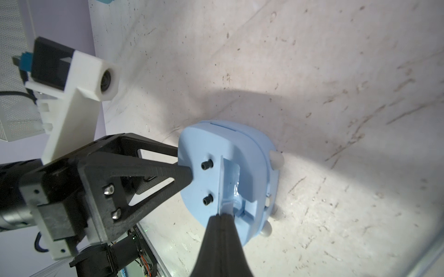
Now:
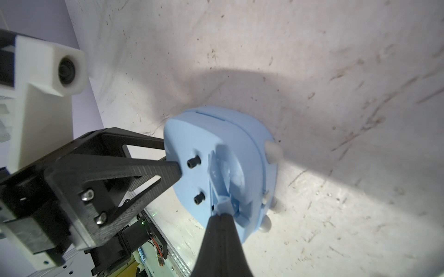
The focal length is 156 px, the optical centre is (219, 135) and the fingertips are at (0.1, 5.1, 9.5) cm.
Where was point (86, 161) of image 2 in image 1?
[113, 158]
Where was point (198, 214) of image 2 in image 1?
[205, 217]
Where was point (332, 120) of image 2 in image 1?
[325, 135]
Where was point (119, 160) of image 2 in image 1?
[140, 160]
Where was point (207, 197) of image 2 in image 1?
[215, 199]
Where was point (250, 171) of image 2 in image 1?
[258, 174]
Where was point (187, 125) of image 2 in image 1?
[203, 132]
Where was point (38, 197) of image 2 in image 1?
[67, 187]
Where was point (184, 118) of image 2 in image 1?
[200, 127]
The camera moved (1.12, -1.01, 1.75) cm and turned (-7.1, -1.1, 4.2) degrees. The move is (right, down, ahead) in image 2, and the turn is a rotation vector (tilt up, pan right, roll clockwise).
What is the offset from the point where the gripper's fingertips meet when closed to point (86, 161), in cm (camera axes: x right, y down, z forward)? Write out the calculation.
Match in image 1: (113, 158)
Lens distortion: small
With the camera's turn undone = (113, 158) rotated by (7.1, 1.1, -4.2) degrees = (120, 146)
Disparity in x = 120 - 86 = 34 px
Pixels from centre = 120 - 219 = -99 px
Depth = (focal length · move right - pixels from centre · move ahead) / disparity = (156 · 1.12 - (-99) · 1.75) / 34 = (174.72 - (-173.25)) / 34 = 347.97 / 34 = 10.2 cm
Right of the camera = (x - centre x) · depth / focal length = (86 - 219) · 10.2 / 156 = -8.7 cm
Down from the camera = (y - centre y) · depth / focal length = (161 - 135) · 10.2 / 156 = 1.7 cm
Offset = (right, down, depth) - fingertips = (-8.7, 1.7, 10.2) - (0.1, 5.1, 9.5) = (-8.8, -3.4, 0.7) cm
Between the fingers? no
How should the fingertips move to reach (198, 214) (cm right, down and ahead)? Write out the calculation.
Match in image 1: (205, 217)
Lens distortion: small
With the camera's turn undone = (205, 217) rotated by (7.1, 1.1, -4.2) degrees = (214, 194)
Disparity in y = 194 - 214 = -20 px
Pixels from centre = 194 - 135 = 59 px
Depth = (focal length · move down - pixels from centre · move ahead) / disparity = (156 · (-1.01) - 59 · 1.75) / (-20) = (-157.56 - 103.25) / (-20) = -260.81 / (-20) = 13.0 cm
Right of the camera ≈ -1.7 cm
Down from the camera ≈ 6.2 cm
Offset = (right, down, depth) - fingertips = (-1.7, 6.2, 13.0) - (0.1, 5.1, 9.5) = (-1.8, 1.1, 3.5) cm
Between the fingers? no
